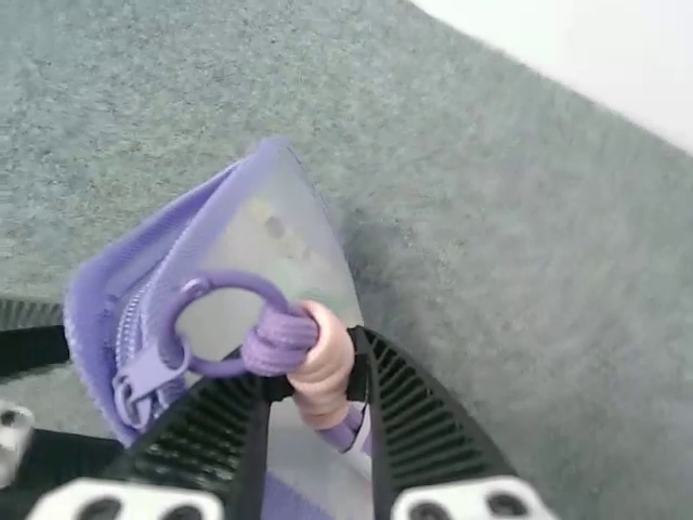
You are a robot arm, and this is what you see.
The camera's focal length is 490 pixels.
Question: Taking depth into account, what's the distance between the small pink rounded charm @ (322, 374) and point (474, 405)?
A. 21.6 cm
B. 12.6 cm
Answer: A.

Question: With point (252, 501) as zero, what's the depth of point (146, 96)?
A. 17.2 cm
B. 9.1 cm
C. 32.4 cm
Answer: C.

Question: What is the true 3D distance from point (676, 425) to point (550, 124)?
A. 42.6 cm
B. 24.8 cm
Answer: B.

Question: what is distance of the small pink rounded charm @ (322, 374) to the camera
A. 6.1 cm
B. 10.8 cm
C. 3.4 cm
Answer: B.

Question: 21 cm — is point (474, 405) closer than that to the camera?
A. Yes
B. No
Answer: B.

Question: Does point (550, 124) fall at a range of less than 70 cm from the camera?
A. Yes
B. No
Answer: A.

